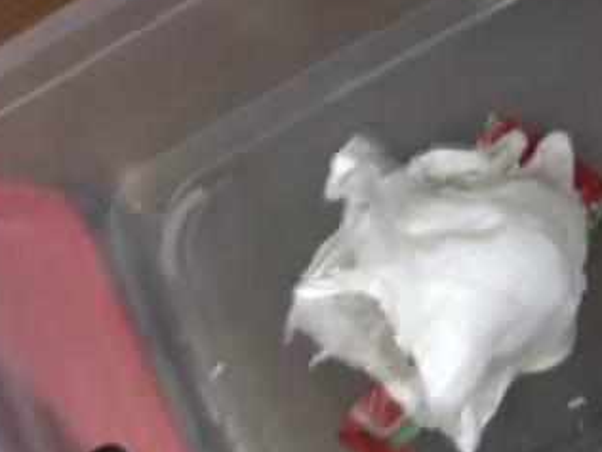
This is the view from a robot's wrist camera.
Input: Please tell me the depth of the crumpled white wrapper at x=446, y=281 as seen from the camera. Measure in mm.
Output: Estimated at 178 mm.
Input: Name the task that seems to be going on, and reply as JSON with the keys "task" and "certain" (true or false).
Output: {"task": "picking up or placing items in a clear plastic container", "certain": false}
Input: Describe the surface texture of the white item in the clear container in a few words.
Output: crumpled, wrinkled and slightly shiny
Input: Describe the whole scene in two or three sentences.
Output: A clear plastic container holds a crumpled white item, with red and green pieces showing from beneath it. A blurry pinkish-red shape is at the lower left, and a bit of brown surface shows in the top left corner.
